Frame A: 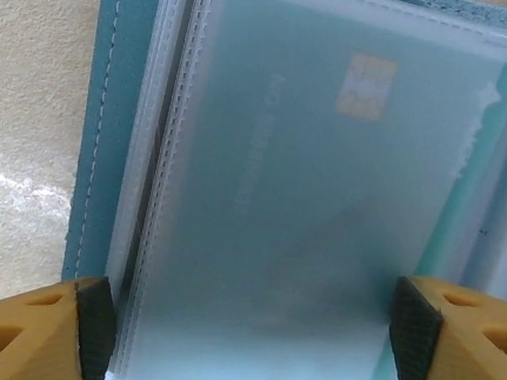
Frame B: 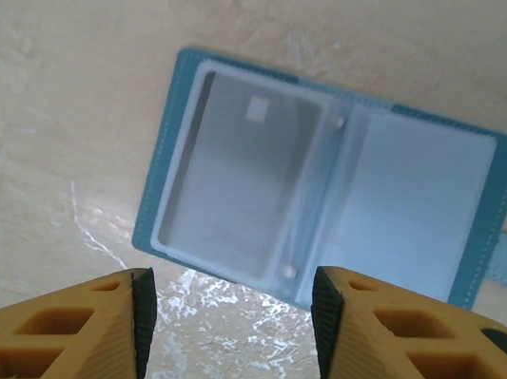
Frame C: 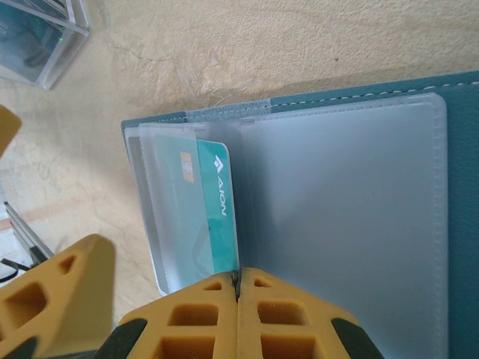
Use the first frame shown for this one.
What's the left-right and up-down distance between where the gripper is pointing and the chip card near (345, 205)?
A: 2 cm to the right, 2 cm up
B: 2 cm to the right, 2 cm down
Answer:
A
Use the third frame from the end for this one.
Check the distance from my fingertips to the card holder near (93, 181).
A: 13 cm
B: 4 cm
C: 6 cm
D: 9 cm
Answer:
B
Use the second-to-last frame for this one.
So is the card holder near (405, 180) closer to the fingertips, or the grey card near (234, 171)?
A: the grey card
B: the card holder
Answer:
A
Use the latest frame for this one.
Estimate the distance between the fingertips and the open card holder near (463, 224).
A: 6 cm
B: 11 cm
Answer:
A
